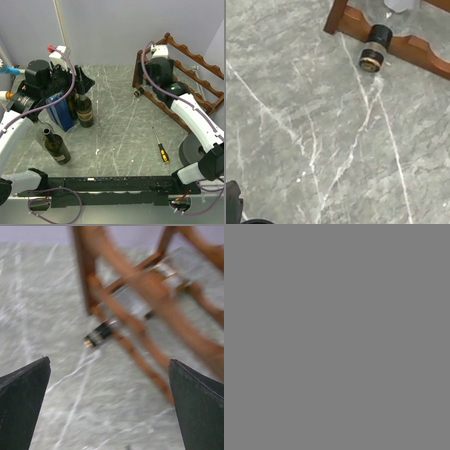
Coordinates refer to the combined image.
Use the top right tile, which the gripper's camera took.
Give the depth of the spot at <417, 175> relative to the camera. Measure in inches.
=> about 22.0 in
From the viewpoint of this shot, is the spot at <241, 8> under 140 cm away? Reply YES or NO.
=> YES
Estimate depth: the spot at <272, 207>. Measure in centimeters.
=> about 49.9 cm
